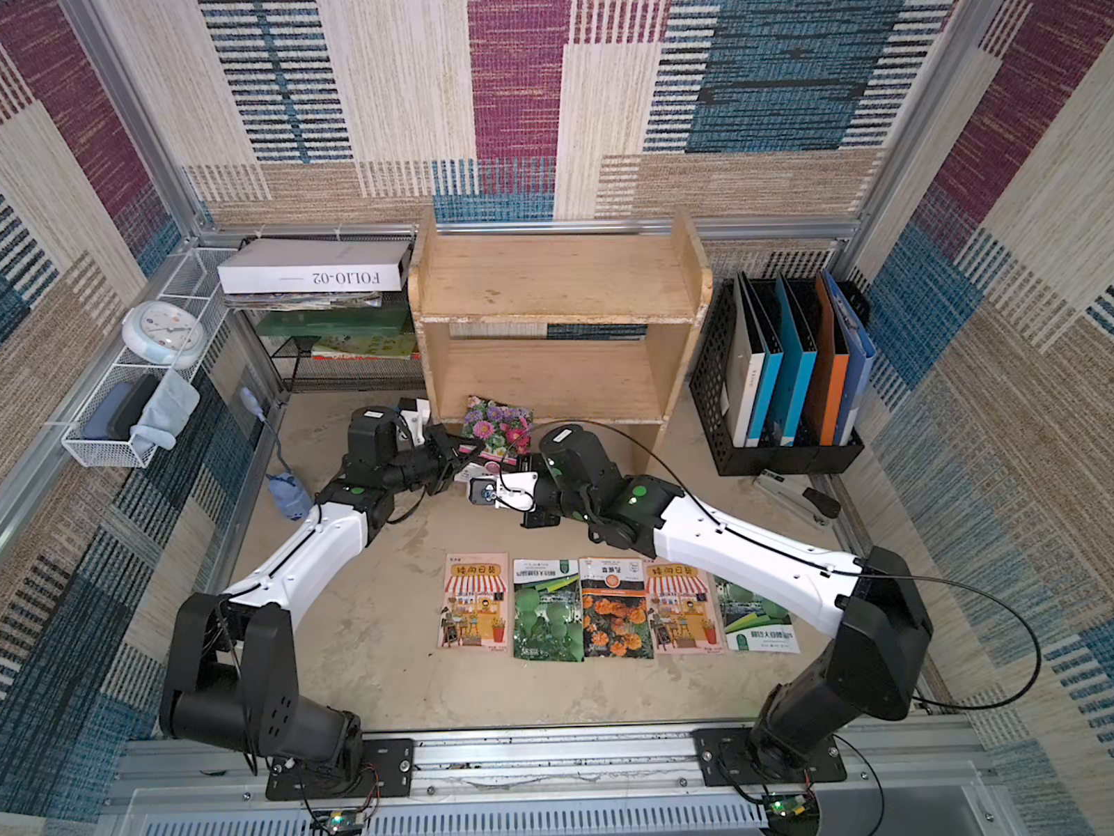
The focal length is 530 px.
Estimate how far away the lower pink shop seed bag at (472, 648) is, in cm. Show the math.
Opposite edges: (437, 647), (508, 650)
Real span ~ 11.6 cm
Span in the image = sqrt((508 - 437)**2 + (650 - 647)**2) = 71 px
Distance = focal length * real span / span in the image = 530 * 11.6 / 71 = 86.6 cm
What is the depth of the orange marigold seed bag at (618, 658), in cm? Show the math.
Opposite edges: (583, 657), (652, 658)
Real span ~ 11.0 cm
Span in the image = sqrt((652 - 583)**2 + (658 - 657)**2) = 69 px
Distance = focal length * real span / span in the image = 530 * 11.0 / 69 = 84.5 cm
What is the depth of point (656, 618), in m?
0.883
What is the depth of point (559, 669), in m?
0.838
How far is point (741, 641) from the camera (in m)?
0.857
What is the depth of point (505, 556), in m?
0.949
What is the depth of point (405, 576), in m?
0.940
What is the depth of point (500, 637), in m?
0.864
